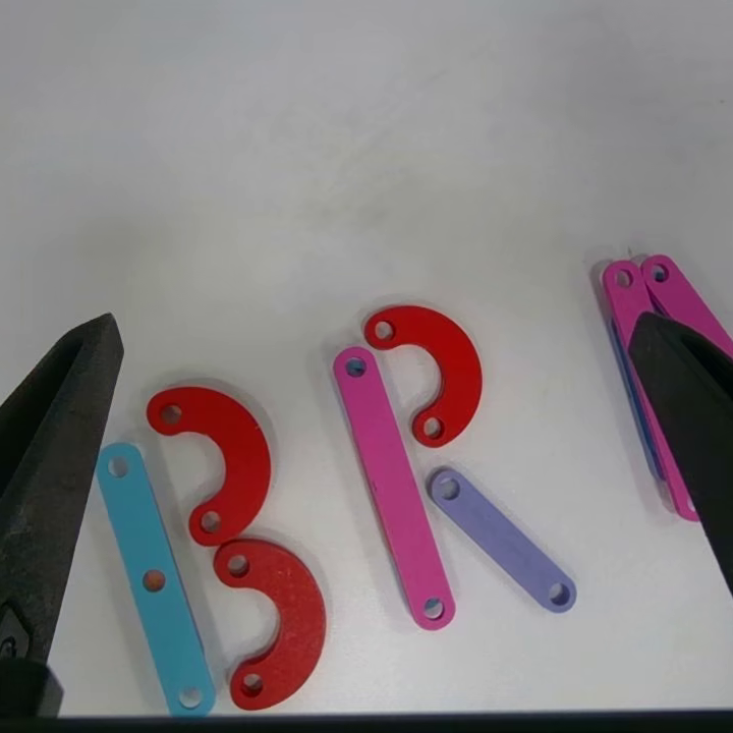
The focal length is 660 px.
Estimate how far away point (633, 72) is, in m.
0.350
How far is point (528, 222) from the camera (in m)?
0.330
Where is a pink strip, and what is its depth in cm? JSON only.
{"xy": [388, 471], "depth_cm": 29.6}
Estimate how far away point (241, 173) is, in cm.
31.6
